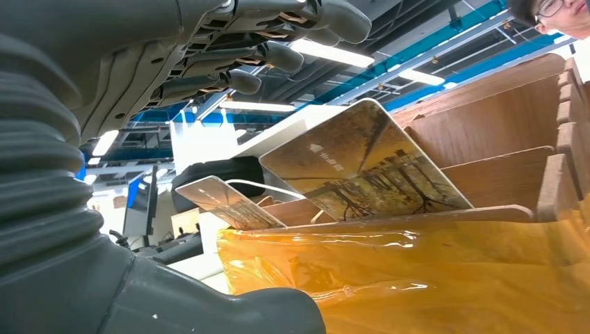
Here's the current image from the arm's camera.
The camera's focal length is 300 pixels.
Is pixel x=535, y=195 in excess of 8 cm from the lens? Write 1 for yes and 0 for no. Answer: 1
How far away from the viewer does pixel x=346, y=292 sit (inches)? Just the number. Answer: 4.8
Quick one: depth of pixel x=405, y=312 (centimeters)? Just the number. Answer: 10.1
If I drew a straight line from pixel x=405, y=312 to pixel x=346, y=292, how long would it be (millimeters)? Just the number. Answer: 26
